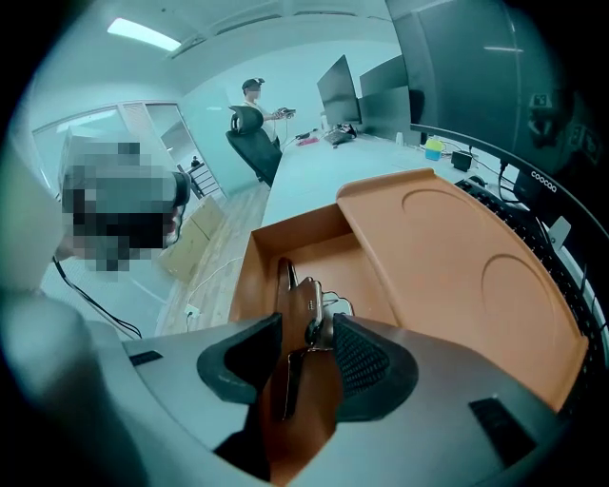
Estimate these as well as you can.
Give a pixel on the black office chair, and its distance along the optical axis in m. (254, 139), 0.703 m
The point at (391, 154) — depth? Maybe 0.431 m.
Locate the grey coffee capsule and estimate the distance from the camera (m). I can't see the grey coffee capsule here.
